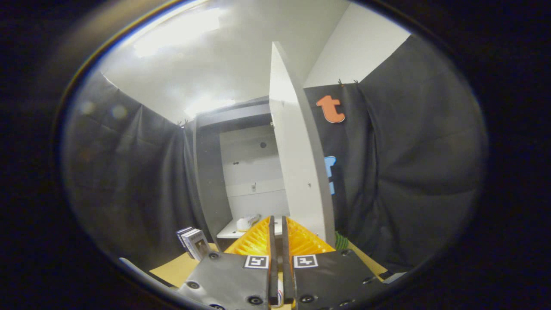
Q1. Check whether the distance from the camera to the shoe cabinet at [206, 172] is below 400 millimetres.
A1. No

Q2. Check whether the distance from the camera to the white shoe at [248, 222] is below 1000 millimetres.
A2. Yes

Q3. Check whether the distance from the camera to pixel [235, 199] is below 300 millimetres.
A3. No

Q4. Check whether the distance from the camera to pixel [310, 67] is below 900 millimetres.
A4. No

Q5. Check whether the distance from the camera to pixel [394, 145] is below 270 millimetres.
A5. No

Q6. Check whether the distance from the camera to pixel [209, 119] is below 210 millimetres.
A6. No

